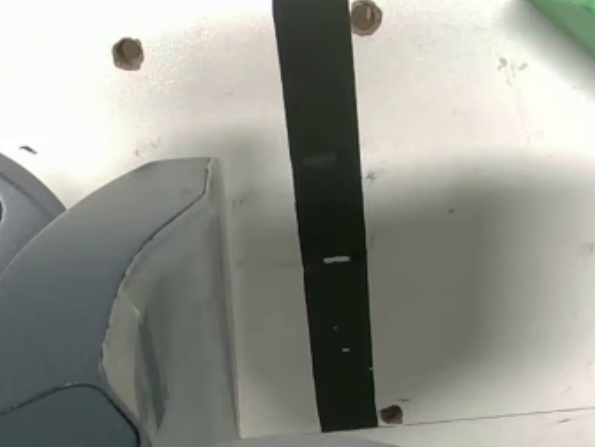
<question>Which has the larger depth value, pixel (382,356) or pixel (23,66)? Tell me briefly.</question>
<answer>I'd go with pixel (382,356).</answer>
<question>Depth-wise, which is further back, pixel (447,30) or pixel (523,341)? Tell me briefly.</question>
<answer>Pixel (523,341) lies farther out.</answer>
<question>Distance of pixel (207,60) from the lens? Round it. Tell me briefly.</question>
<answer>I'd estimate 19 cm.</answer>
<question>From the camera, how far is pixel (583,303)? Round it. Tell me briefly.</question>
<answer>Around 23 cm.</answer>
